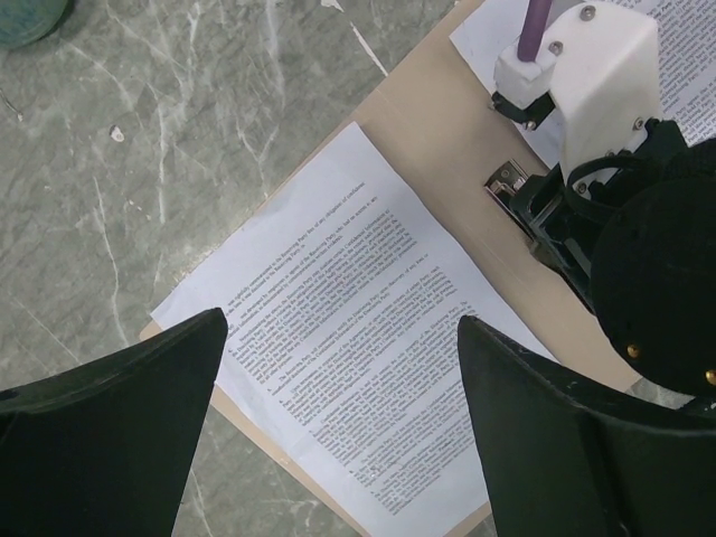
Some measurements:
> For this image, determine the depth of the metal clip at 506,181. No need to be exact.
roughly 32 cm
> For this image, determine the depth of the spot at pixel 507,83. No need to be exact.
roughly 19 cm
> For this image, determine the depth of the spot at pixel 534,388. No need to be exact.
roughly 9 cm
> For this image, determine the depth of the spot at pixel 181,479. No need to be exact.
roughly 12 cm
